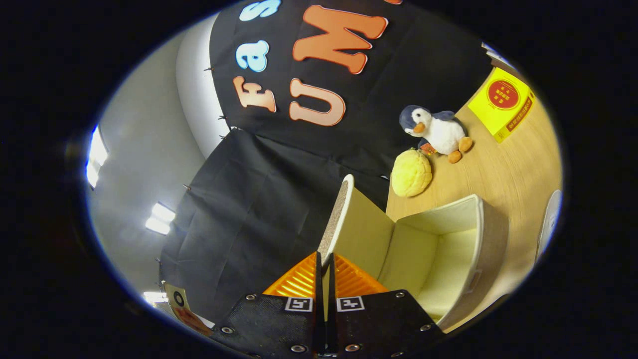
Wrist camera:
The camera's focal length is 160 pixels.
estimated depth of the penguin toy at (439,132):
34.6 centimeters
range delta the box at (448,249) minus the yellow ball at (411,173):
-19.8 centimeters
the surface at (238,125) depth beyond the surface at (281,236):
24.4 centimeters
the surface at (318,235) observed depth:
93.2 centimeters
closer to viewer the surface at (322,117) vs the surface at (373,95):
the surface at (373,95)
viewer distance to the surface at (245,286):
75.3 centimeters
